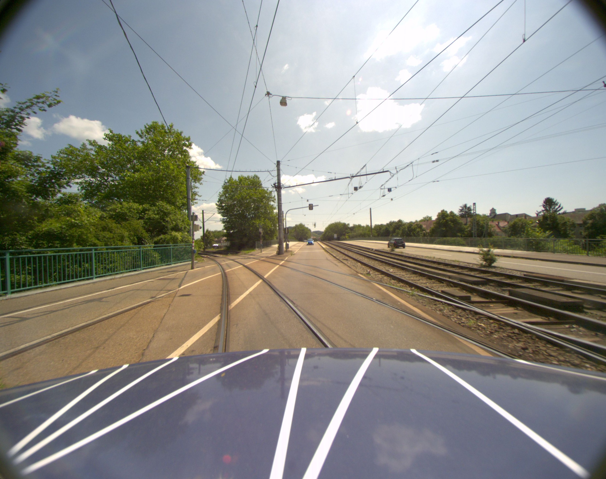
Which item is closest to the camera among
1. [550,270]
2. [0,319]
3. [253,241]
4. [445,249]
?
[0,319]

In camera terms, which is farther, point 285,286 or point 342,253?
point 342,253

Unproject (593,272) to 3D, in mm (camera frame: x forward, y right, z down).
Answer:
(10041, 13642, 1419)

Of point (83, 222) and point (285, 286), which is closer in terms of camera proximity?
point (285, 286)

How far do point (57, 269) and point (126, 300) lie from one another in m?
4.76

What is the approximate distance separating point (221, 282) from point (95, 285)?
481 cm

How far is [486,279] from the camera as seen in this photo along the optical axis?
7.87 meters

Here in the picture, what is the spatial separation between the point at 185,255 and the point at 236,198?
23978mm

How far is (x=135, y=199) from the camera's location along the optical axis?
21.8 m

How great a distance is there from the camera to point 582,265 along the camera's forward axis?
12.2 m

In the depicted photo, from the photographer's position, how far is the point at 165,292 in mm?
7303

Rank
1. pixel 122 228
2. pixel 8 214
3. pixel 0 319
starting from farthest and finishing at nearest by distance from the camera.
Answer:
pixel 122 228 > pixel 8 214 > pixel 0 319

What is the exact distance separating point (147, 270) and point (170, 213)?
4836mm

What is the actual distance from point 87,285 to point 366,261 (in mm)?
15125

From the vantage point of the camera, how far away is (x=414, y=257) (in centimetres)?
1645

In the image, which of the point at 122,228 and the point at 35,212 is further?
the point at 122,228

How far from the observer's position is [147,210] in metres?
17.2

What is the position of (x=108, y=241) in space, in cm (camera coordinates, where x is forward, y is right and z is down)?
(1037, -955, -1)

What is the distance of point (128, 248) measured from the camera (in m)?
11.7

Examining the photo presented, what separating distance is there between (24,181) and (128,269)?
17.7 ft

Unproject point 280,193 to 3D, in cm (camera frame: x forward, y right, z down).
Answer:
(2377, -261, -545)

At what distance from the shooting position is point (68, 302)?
622 centimetres

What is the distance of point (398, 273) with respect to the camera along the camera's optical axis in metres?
10.6
